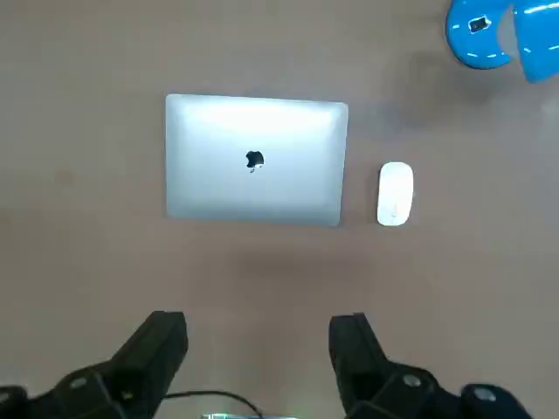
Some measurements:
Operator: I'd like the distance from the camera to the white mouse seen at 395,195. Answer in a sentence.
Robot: The depth is 58.5 cm.
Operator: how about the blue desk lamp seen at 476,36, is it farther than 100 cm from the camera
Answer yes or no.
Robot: No.
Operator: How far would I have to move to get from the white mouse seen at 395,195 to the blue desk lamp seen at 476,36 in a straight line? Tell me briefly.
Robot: roughly 28.2 cm
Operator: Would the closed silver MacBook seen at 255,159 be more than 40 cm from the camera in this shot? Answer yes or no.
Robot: Yes.
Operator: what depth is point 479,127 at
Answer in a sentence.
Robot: I'd say 57.5 cm.
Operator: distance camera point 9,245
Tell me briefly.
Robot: Depth: 60.8 cm.
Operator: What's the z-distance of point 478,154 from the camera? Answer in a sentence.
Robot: The camera is 58.4 cm from point 478,154.
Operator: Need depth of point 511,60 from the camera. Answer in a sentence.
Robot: It's roughly 55.5 cm from the lens.
